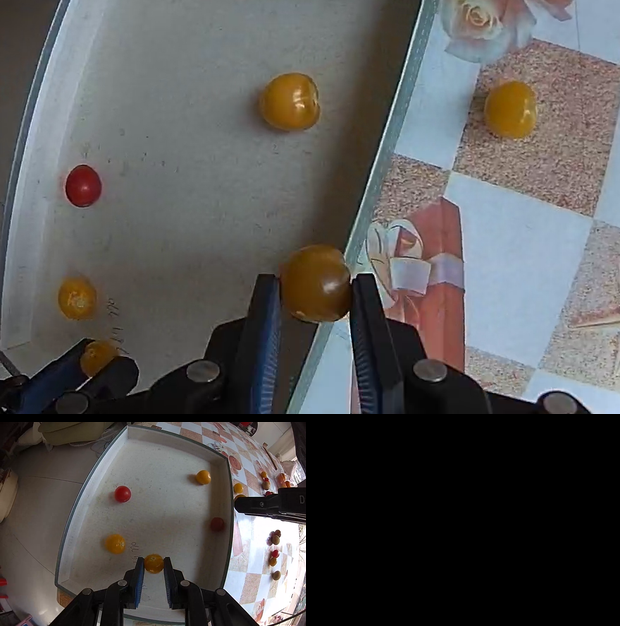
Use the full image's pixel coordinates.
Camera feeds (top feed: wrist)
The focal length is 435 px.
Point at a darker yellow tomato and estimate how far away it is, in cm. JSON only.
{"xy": [315, 282], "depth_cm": 11.5}
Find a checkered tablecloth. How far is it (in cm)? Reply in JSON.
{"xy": [535, 235], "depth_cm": 15.7}
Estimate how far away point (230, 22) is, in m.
0.21
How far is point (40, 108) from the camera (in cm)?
22.8
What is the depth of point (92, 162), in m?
0.24
